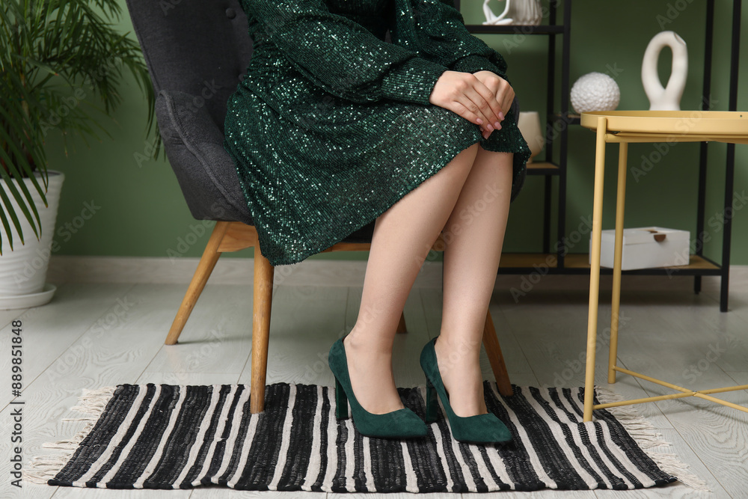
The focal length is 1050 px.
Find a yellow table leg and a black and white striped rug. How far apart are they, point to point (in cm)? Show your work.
Yellow table leg: pixel (595, 263), depth: about 177.6 cm
Black and white striped rug: pixel (334, 449), depth: about 169.6 cm
Offset in the image plane: about 53.1 cm
Depth offset = 177.6 - 169.6 = 8.0 cm
Distance = sqrt(offset in the image plane^2 + depth offset^2) = sqrt(53.1^2 + 8.0^2) = 53.7 cm
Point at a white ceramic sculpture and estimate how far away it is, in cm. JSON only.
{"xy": [676, 72], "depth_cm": 250.0}
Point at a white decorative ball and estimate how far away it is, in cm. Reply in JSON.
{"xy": [595, 93], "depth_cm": 249.7}
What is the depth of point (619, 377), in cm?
205.0
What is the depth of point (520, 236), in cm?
280.0
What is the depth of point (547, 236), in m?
2.756
